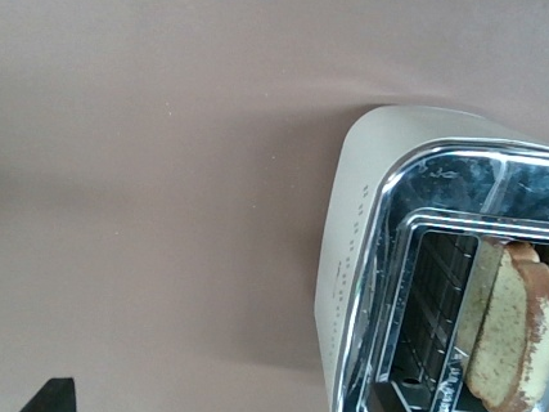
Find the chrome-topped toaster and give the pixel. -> (354, 273)
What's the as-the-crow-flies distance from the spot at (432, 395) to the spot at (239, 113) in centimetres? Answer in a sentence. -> The actual distance between the spot at (432, 395) and the spot at (239, 113) is close to 28.5 cm.
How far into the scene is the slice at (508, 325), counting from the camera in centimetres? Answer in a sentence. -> The distance from the camera to the slice at (508, 325) is 29.7 cm.
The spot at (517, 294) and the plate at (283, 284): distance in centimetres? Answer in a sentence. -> I'd need a view that shows the plate, and this one doesn't.
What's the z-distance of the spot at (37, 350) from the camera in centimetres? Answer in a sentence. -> The distance between the lens and the spot at (37, 350) is 53.9 cm.
